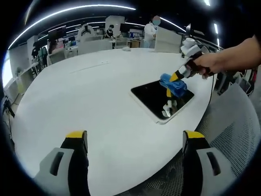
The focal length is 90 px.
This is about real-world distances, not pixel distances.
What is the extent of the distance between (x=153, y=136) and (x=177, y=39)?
1.612 m

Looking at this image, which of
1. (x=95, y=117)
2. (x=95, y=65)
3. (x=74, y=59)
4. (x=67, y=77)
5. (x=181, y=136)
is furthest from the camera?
(x=74, y=59)

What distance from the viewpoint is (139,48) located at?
1175 mm

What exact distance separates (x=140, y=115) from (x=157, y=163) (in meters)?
0.131

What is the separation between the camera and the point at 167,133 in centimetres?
18.7

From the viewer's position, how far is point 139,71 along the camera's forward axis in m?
0.457

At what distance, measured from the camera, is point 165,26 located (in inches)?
152.85

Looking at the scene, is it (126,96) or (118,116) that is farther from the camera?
(126,96)

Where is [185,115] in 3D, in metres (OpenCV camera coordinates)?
(0.162, 0.054, 0.235)

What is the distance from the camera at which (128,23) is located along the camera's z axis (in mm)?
3855

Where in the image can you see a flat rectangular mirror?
(157,96)

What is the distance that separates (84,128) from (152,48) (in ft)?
5.070

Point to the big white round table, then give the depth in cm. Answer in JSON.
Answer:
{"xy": [89, 89], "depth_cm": 30.7}

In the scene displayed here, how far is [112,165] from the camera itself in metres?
0.125

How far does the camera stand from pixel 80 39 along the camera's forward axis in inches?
59.64

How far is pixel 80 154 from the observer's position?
0.198 ft

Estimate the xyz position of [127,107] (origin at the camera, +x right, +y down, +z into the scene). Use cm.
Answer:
(-1.9, 2.9, 24.9)

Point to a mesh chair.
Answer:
(228,126)

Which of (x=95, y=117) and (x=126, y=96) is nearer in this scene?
(x=95, y=117)

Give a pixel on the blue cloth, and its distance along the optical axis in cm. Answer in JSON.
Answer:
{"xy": [171, 84], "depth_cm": 32.1}

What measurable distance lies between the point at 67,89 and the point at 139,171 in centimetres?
40.7
